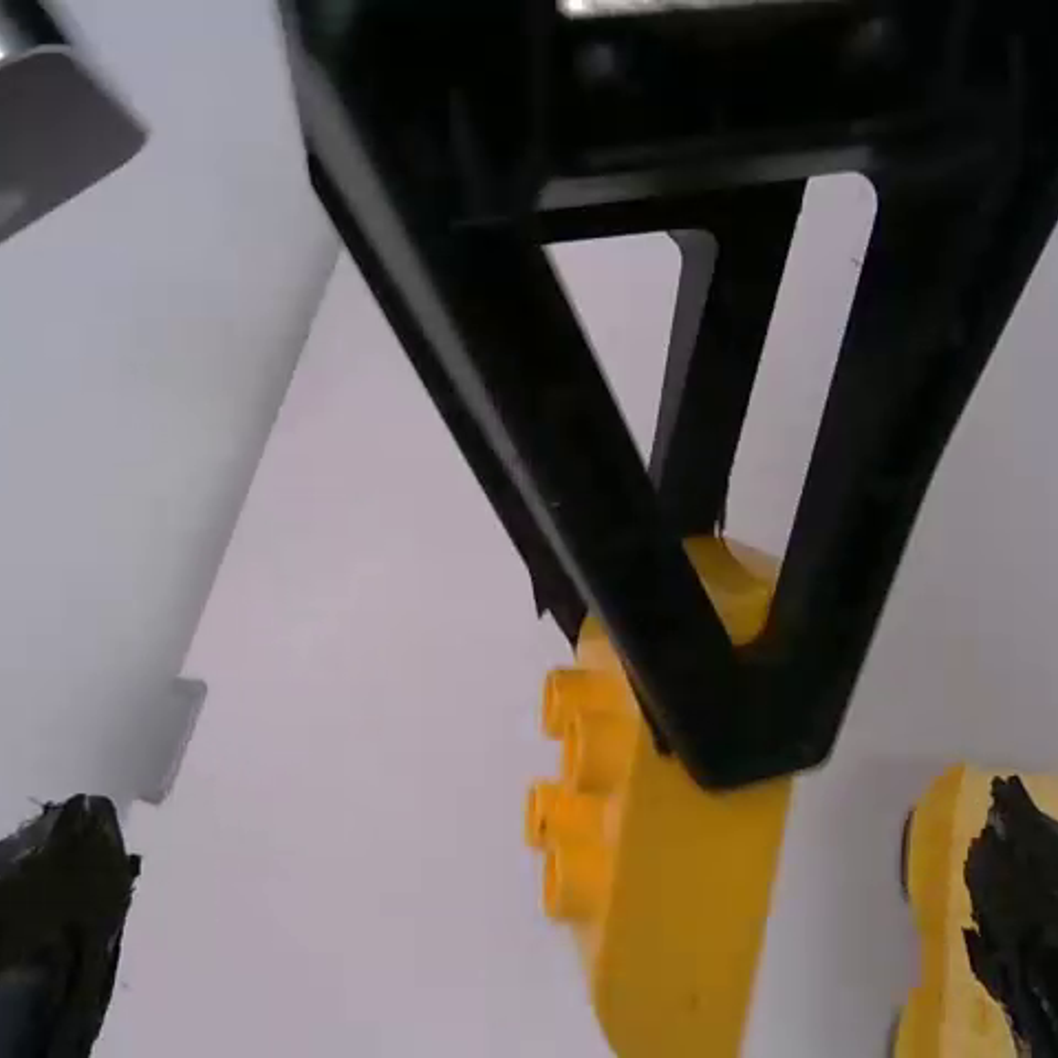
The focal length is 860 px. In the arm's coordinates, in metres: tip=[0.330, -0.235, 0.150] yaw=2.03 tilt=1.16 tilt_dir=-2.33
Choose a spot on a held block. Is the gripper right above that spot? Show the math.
Held block: at (697, 904)
Spot straight below the gripper: (587, 863)
Gap right in the picture ≈ 0.010 m
Gap up in the picture ≈ -0.004 m
Picture right, in the arm's axes = (cos(yaw), sin(yaw)) = (cos(2.03), sin(2.03)) = (-0.443, 0.896)
Picture up, in the arm's axes = (-sin(yaw), cos(yaw)) = (-0.896, -0.443)
Move = gap right * picture right + gap up * picture up = 0.010 * (-0.443, 0.896) + (-0.004) * (-0.896, -0.443) = (-0.001, 0.011) m
Goal = tip + move = (0.330, -0.235) + (-0.001, 0.011) = (0.329, -0.224) m
Length of the move = sqrt((-0.001)^2 + 0.011^2) = 0.011 m
Lined up (within 0.02 m)? 0.011 < 0.02, so yes
